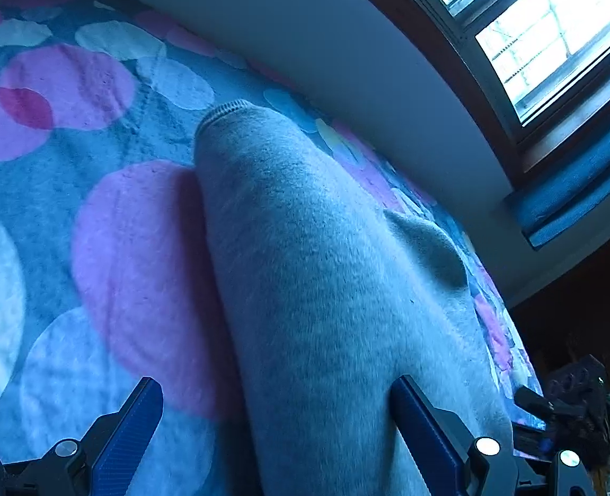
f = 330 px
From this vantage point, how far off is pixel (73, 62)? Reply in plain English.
About 7.4 inches from the camera.
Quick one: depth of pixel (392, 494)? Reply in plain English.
Roughly 3.1 inches from the viewpoint.
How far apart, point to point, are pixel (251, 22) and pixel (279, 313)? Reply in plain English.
Somewhere around 20.1 inches.
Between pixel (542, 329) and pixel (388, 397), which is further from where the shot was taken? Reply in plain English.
I think pixel (542, 329).
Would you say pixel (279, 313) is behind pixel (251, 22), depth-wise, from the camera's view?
no
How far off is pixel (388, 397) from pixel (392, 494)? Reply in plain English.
The distance is about 1.3 inches.
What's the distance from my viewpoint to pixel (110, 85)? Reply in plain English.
Close to 8.0 inches.
